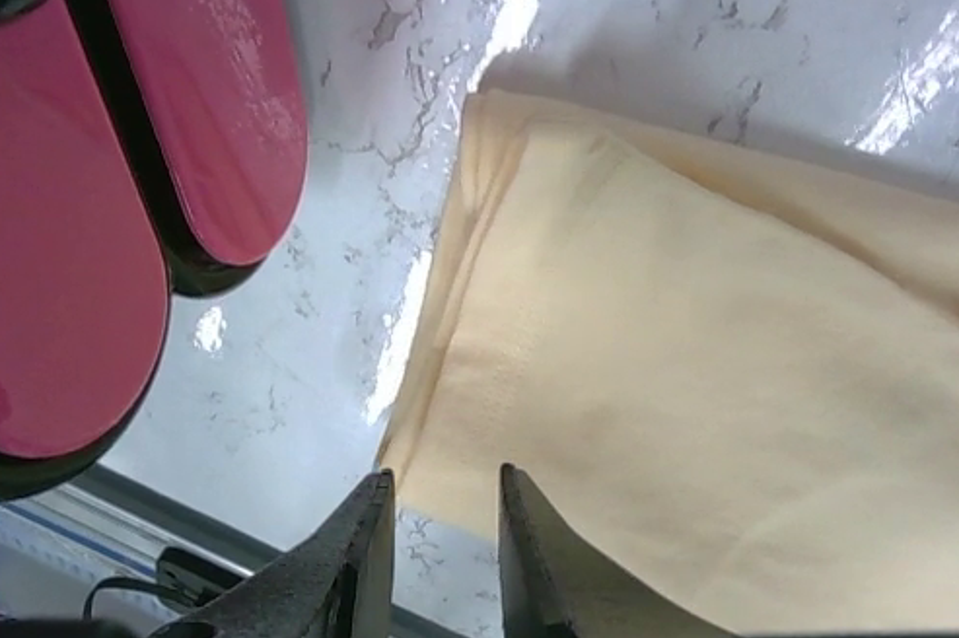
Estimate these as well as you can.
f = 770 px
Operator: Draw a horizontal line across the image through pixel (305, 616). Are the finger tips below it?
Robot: No.
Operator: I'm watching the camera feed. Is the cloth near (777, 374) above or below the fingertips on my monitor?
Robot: In the image, the cloth near (777, 374) is above the fingertips.
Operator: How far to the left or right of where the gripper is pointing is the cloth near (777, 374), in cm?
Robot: My estimate is 9 centimeters right.
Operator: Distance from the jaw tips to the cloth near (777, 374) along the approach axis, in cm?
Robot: I'd say 5 centimeters.
